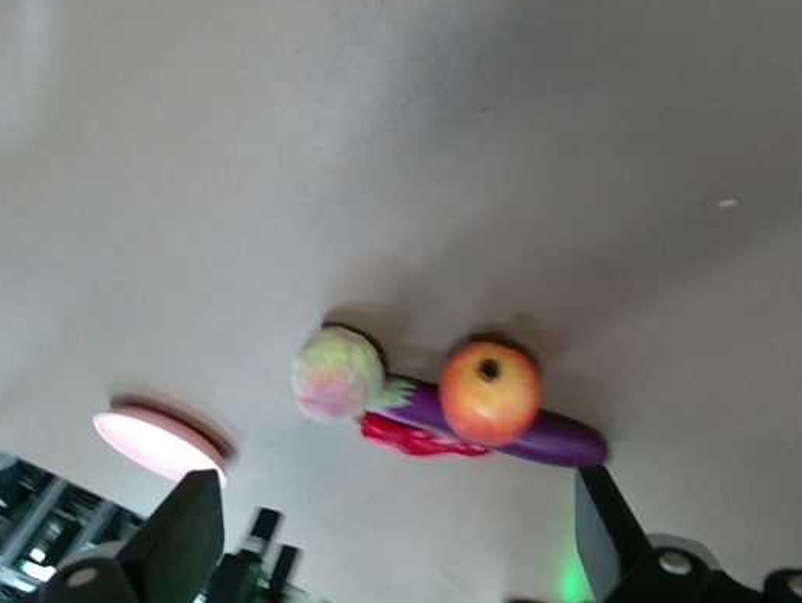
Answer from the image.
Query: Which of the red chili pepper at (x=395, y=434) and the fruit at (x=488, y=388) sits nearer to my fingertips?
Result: the fruit
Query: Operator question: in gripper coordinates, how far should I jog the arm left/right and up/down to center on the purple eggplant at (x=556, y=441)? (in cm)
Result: right: 11.2 centimeters; down: 13.0 centimeters
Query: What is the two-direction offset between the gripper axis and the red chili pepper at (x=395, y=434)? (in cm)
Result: left: 2.6 centimeters; down: 15.1 centimeters
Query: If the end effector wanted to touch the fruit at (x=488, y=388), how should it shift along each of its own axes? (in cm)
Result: right: 4.9 centimeters; down: 6.4 centimeters; forward: 26.0 centimeters
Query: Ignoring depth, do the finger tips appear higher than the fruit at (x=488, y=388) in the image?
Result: no
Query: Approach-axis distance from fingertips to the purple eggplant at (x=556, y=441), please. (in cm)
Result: 32.0 centimeters
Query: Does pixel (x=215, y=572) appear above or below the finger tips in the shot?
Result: below
